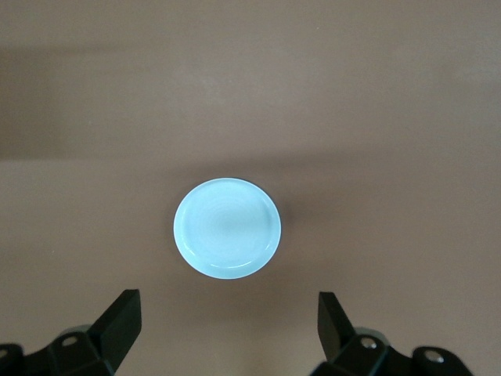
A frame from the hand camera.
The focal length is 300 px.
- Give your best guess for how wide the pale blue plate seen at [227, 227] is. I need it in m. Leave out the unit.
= 0.190
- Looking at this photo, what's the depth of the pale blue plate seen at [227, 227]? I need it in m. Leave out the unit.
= 0.541
